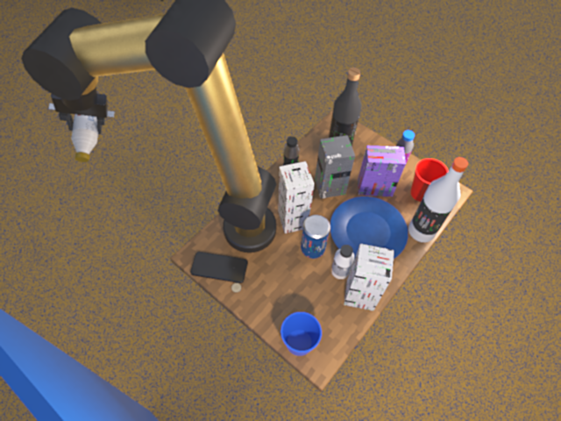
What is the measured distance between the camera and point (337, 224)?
1238 mm

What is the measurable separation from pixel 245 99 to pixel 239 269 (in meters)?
1.784

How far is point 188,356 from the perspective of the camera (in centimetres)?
192.5

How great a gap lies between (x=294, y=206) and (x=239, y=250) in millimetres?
195

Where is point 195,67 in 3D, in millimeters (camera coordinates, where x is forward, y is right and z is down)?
(712, -135, -226)

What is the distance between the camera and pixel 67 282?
209.2 centimetres

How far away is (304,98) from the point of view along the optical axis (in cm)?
275.5

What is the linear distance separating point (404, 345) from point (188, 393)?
0.942 meters

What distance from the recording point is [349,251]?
107.6 cm

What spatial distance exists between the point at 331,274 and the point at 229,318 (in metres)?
0.972

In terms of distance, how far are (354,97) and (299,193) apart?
1.047ft

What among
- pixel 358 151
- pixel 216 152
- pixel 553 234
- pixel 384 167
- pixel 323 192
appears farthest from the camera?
pixel 553 234

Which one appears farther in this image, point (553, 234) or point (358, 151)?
point (553, 234)

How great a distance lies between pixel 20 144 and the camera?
8.282ft

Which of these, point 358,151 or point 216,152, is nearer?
point 216,152

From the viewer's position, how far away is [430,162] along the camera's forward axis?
4.114 ft

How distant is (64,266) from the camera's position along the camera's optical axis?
2.136 meters

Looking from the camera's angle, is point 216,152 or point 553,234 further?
point 553,234

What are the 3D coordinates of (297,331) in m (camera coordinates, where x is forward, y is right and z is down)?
(1.087, 0.041, 0.290)

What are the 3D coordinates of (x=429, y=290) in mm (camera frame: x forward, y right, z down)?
(2105, 698, 374)

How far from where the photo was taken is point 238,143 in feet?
2.966

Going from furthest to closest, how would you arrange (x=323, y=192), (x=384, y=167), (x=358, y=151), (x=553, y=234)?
(x=553, y=234)
(x=358, y=151)
(x=323, y=192)
(x=384, y=167)

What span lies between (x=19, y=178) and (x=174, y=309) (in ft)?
3.802
